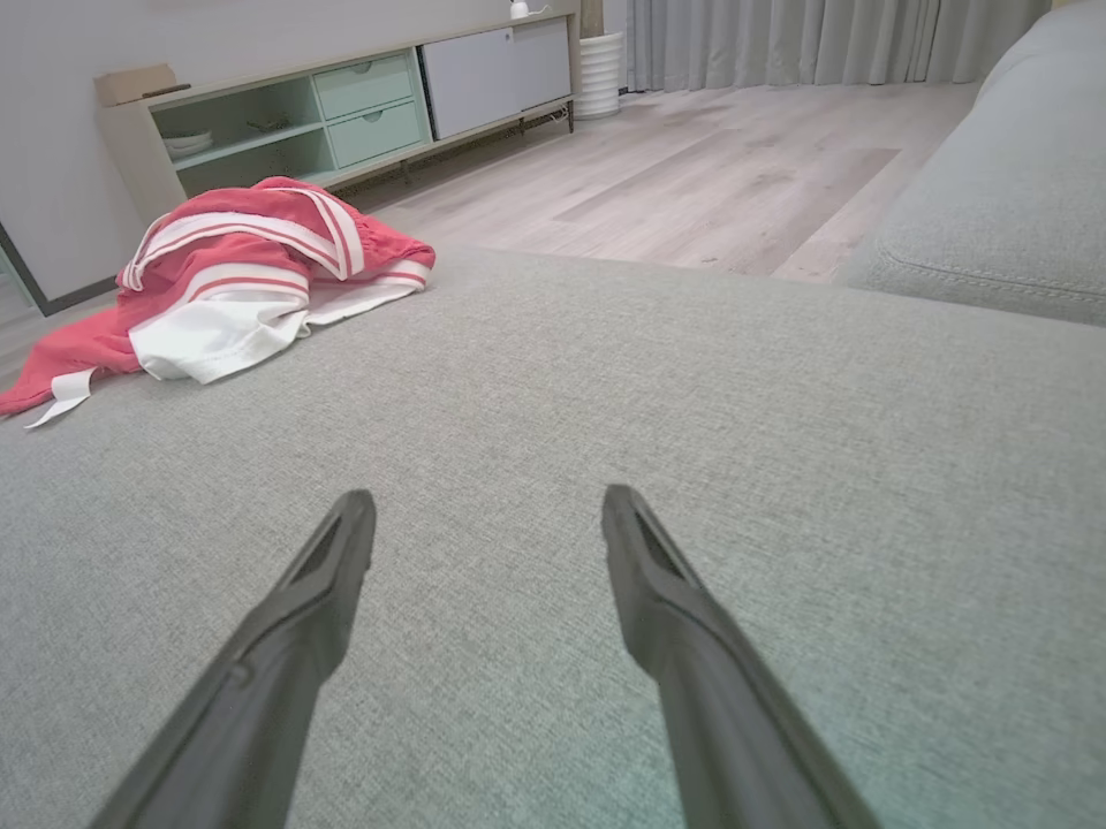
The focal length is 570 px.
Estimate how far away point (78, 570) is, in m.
0.23
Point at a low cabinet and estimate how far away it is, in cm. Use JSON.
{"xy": [342, 104], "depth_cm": 188.5}
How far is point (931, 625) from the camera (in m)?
0.13
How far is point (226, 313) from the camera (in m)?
0.33
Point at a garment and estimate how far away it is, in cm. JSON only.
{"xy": [237, 288], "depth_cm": 34.5}
